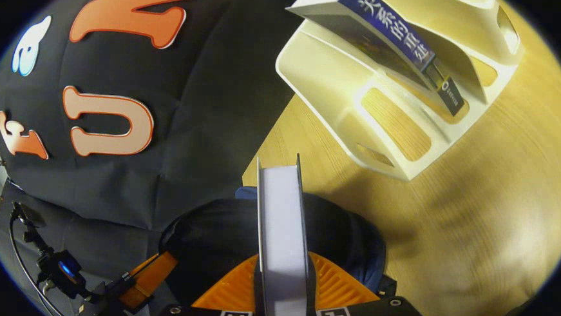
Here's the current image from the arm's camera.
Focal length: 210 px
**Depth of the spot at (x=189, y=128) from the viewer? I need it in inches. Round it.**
Around 23 inches.

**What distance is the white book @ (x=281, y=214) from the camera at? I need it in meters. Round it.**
Around 0.13 meters.

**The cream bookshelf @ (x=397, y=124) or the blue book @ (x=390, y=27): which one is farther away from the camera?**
The cream bookshelf.

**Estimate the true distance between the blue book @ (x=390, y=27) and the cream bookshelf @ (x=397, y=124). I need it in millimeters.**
Around 210 millimeters.

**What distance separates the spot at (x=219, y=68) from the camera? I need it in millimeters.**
Around 452 millimeters.

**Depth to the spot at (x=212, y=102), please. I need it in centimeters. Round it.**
Around 53 centimeters.

